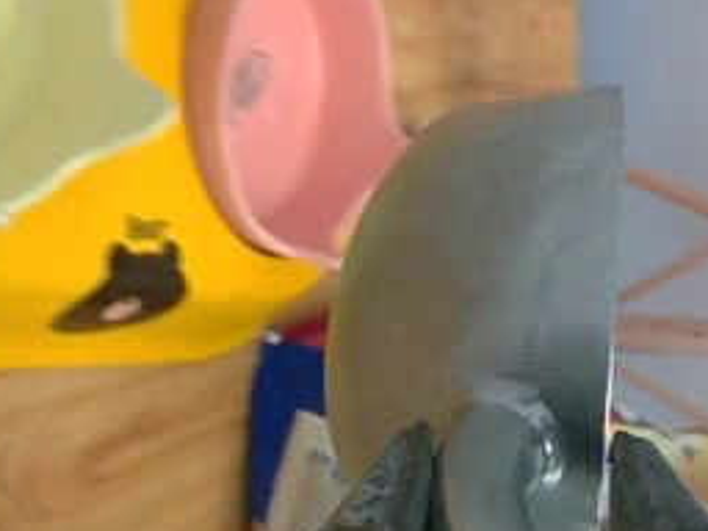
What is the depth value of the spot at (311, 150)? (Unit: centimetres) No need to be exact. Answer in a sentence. As far as I can tell, the spot at (311, 150) is 53 cm from the camera.
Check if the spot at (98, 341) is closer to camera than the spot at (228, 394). Yes.
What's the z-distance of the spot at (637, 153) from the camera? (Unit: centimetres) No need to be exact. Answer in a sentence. The depth at the spot at (637, 153) is 98 cm.
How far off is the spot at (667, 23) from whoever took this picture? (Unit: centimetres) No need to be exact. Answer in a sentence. From the lens, the spot at (667, 23) is about 95 cm away.
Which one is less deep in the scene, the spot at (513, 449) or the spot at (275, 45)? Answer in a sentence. Comparing the spot at (513, 449) with the spot at (275, 45), the nearer to the camera is the spot at (513, 449).
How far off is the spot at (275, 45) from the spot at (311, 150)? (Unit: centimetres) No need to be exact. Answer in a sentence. The actual distance between the spot at (311, 150) and the spot at (275, 45) is close to 5 cm.
